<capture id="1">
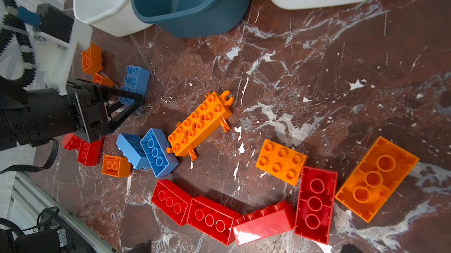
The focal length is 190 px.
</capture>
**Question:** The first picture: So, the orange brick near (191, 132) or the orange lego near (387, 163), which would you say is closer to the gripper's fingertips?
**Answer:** the orange lego

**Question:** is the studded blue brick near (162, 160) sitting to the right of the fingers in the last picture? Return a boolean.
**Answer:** false

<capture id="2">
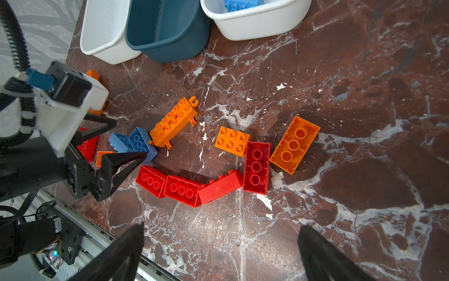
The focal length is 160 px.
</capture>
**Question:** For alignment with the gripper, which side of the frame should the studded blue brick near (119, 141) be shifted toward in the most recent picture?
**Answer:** right

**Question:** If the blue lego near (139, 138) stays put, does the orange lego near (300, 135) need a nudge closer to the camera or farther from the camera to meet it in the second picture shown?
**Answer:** farther

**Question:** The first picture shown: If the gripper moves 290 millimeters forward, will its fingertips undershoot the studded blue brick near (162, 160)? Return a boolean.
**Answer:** false

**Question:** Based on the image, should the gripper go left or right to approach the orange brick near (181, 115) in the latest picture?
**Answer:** left

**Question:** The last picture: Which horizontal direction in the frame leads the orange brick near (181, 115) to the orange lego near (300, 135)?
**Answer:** right

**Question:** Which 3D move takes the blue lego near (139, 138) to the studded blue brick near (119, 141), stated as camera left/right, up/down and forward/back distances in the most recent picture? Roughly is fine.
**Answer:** left by 44 millimeters, down by 5 millimeters, forward by 7 millimeters

